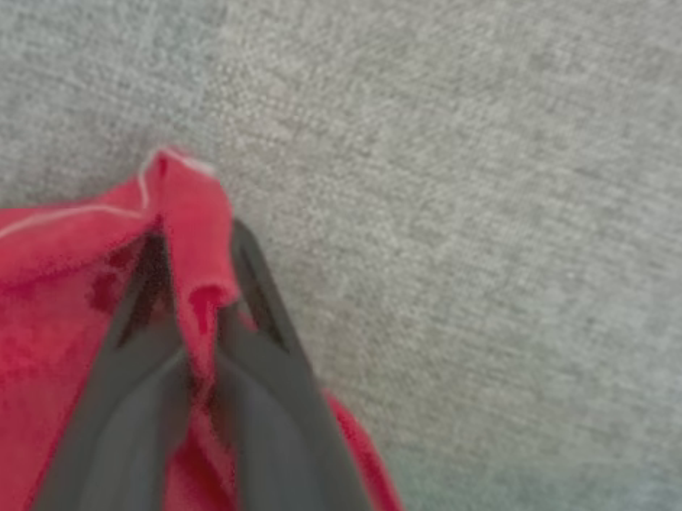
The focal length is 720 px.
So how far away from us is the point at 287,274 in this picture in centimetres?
9.1
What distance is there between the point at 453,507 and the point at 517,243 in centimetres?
3.7
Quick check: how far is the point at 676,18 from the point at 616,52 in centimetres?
0.9
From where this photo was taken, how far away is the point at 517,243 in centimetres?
9.7
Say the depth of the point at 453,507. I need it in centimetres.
10.6
